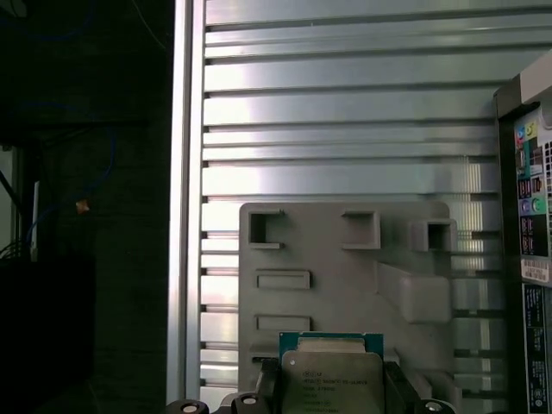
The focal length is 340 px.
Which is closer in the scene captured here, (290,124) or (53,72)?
(290,124)

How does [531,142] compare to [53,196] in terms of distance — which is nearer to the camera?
[531,142]

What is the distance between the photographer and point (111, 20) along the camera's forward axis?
126.6 centimetres

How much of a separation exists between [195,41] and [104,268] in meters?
1.053

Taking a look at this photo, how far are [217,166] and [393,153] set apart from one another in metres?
0.191

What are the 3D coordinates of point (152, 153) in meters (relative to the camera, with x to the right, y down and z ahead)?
(-0.442, -0.209, 1.225)

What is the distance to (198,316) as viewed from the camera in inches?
14.48

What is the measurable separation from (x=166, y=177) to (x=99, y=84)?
440 mm

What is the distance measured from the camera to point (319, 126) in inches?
14.63

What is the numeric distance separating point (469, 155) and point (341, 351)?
0.292 metres

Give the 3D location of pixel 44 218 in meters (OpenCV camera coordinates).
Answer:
(-0.846, 0.024, 1.239)

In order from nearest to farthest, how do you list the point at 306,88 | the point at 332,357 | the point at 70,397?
the point at 332,357 < the point at 306,88 < the point at 70,397

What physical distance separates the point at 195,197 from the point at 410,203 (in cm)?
23.1

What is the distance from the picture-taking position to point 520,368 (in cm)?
31.7

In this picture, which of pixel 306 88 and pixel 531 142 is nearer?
pixel 531 142

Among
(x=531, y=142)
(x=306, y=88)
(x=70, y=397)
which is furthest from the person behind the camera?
(x=70, y=397)

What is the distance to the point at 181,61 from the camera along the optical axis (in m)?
0.390

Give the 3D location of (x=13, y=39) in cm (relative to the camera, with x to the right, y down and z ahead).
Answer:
(-101.0, -66.7, 130.5)

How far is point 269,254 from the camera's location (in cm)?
36.2

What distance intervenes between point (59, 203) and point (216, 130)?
44.06 inches

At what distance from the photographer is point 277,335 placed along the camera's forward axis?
35.1 cm

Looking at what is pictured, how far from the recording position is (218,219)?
14.91 inches

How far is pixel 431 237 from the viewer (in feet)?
1.108
